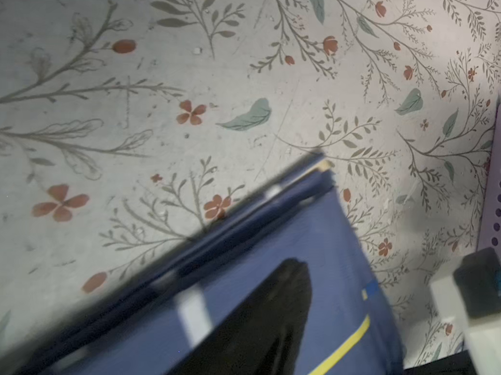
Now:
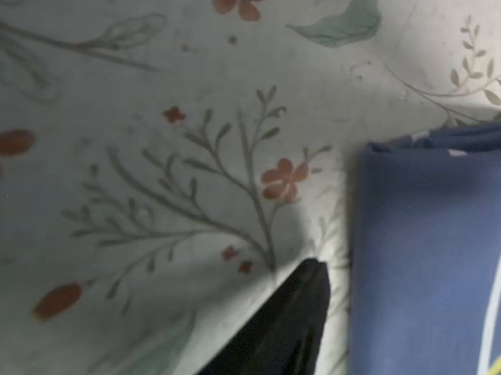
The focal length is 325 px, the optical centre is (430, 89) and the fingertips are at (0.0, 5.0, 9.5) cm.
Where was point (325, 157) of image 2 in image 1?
[241, 191]
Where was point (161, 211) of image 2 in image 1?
[149, 229]
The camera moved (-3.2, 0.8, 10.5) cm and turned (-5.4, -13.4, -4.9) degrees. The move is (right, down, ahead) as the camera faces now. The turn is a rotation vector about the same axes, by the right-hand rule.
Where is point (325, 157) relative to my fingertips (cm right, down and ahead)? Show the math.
Same point in image 1: (241, 191)
Lens distortion: small, but non-square pixels can throw off triangulation
Depth ≈ 10.1 cm
Right of the camera = (x - centre x) * depth / focal length = (325 - 430) * 10.1 / 325 = -3.3 cm
Down from the camera = (y - centre y) * depth / focal length = (157 - 89) * 10.1 / 325 = 2.1 cm
Offset = (right, down, depth) - fingertips = (-3.3, 2.1, 10.1) - (0.0, 5.0, 9.5) = (-3.3, -2.9, 0.6) cm
Is that point where the fingertips would close? no
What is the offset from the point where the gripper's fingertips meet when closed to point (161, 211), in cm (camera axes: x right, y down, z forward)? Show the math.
Same point in image 1: (149, 229)
Lens distortion: small
With the camera's turn undone = (149, 229) rotated by (5.4, 13.4, 4.9) degrees = (259, 159)
Disparity in x = 259 - 161 = 98 px
Pixels from centre = 259 - 430 = -171 px
Depth = (focal length * move right - pixels from centre * move ahead) / disparity = (325 * (-3.2) - (-171) * 10.5) / 98 = (-1040 - (-1795.5)) / 98 = 755.5 / 98 = 7.7 cm
Right of the camera ≈ -6.4 cm
Down from the camera ≈ 2.7 cm
Offset = (right, down, depth) - fingertips = (-6.4, 2.7, 7.7) - (0.0, 5.0, 9.5) = (-6.4, -2.3, -1.8) cm
Is that point where the fingertips would close? no
